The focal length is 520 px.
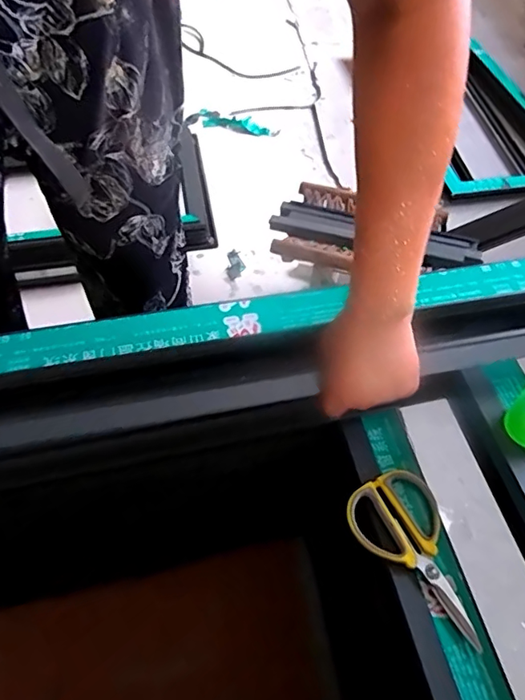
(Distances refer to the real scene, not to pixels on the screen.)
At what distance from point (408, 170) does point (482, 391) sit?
28.8cm

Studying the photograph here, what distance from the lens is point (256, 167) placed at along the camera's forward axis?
163.4cm

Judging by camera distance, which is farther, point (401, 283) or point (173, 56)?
point (173, 56)

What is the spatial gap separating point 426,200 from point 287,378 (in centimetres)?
19.2

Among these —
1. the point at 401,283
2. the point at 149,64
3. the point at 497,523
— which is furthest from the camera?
the point at 497,523

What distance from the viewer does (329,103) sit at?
1.788 m

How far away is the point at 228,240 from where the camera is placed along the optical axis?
55.33 inches

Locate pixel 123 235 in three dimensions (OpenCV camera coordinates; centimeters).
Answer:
(-15.0, -12.6, 57.8)

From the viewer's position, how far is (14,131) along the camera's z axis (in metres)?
0.508

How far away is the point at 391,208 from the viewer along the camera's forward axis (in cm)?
35.1

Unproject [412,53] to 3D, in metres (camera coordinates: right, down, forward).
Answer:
(0.086, -0.169, 0.289)

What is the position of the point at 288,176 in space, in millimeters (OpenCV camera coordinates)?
(84, -538, 1602)

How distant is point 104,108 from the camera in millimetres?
478

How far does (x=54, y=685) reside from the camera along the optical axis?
1.110 m

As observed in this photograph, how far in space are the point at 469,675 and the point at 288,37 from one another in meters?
2.317

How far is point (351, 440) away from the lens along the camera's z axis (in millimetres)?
564

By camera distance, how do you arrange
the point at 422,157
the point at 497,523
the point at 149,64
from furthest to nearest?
the point at 497,523 → the point at 149,64 → the point at 422,157

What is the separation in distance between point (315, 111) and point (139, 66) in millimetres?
1458

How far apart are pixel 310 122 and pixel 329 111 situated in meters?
0.079

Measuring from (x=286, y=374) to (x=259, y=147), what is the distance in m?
1.383

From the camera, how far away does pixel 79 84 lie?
1.509 ft

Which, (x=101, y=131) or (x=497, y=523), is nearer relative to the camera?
(x=101, y=131)
